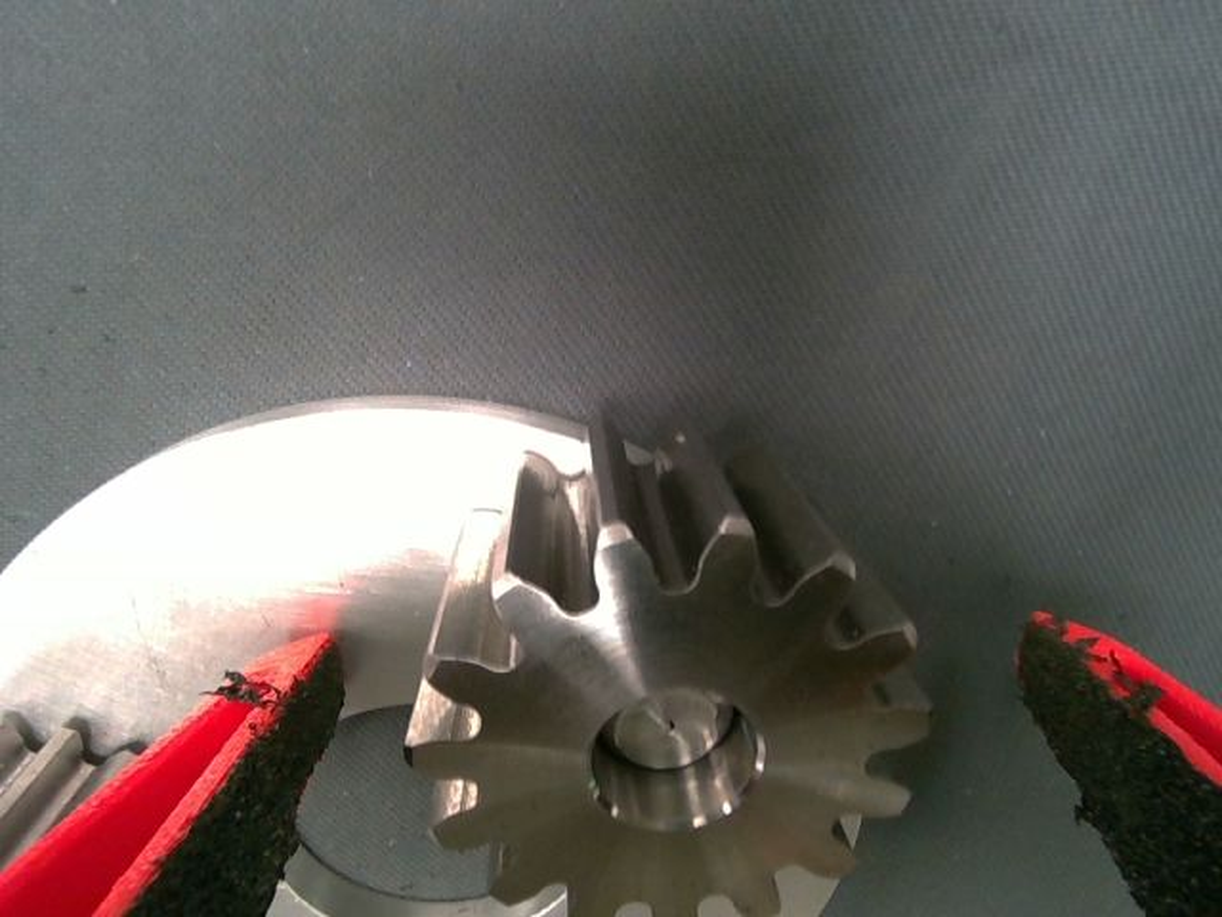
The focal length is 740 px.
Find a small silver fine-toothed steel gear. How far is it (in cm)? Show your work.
Pixel: (663, 686)
Edge pixels: (435, 628), (904, 746)
Size in pixels = √((904 − 435)² + (746 − 628)²) = 484 px
Real size ≈ 4.9 cm
Distance = focal length × real size / size in pixels = 740 × 4.9 / 484 = 7.5 cm
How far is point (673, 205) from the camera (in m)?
0.091
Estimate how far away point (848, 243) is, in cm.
9.4
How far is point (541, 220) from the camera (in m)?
0.090
